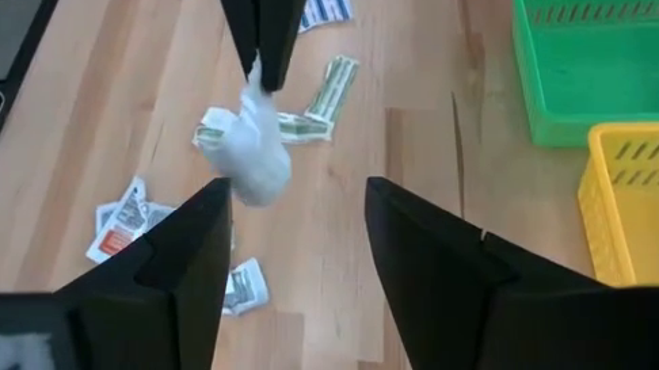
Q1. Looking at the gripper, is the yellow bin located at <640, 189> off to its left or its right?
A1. Looks like right.

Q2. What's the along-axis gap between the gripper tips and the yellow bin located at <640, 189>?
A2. 11.6 centimetres forward.

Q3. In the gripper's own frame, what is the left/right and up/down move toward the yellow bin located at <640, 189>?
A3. Shift 19.3 centimetres right and 6.0 centimetres down.

